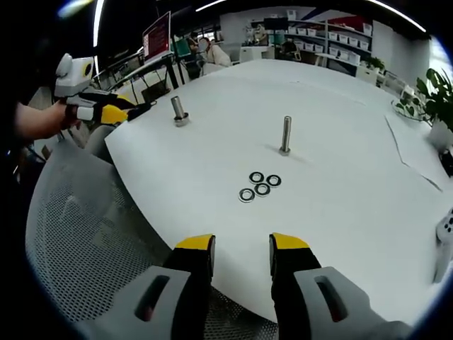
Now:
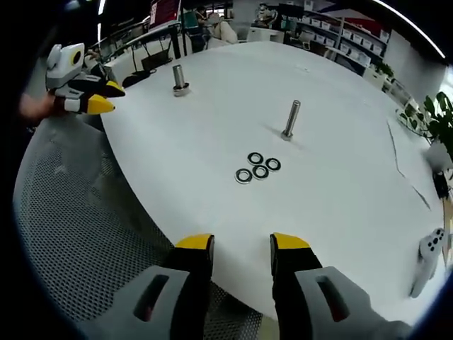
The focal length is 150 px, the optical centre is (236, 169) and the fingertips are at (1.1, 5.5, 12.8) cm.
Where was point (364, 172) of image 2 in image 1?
[366, 172]
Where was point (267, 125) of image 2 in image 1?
[265, 143]
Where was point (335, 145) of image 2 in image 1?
[334, 152]
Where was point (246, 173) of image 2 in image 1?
[249, 192]
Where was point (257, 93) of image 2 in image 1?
[253, 114]
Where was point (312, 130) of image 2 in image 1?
[309, 141]
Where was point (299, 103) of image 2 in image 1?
[290, 118]
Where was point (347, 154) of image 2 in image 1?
[346, 158]
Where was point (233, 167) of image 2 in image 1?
[236, 188]
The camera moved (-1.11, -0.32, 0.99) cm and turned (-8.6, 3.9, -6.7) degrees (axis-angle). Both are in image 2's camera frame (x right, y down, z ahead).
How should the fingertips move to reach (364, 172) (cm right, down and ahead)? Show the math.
In image 1: (366, 172)
Lens distortion: too large to triangulate
Depth ~ 17.5 cm
Right of the camera ~ 20.7 cm
Down from the camera ~ 0.5 cm
Offset = (right, down, depth) - fingertips = (20.7, 0.5, 17.5) - (1.1, 5.5, 12.8) = (19.6, -5.0, 4.7) cm
Between the fingers? no
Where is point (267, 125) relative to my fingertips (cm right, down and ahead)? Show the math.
In image 1: (265, 143)
Lens distortion: small
Corrected for the turn = (265, 143) rotated by (8.6, -3.9, 6.7) degrees = (260, 123)
Shift in x = 260 - 267 = -7 px, too small to triangulate
Depth ~ 22.3 cm
Right of the camera ~ 5.0 cm
Down from the camera ~ -6.9 cm
Offset = (right, down, depth) - fingertips = (5.0, -6.9, 22.3) - (1.1, 5.5, 12.8) = (3.9, -12.4, 9.5) cm
Between the fingers? no
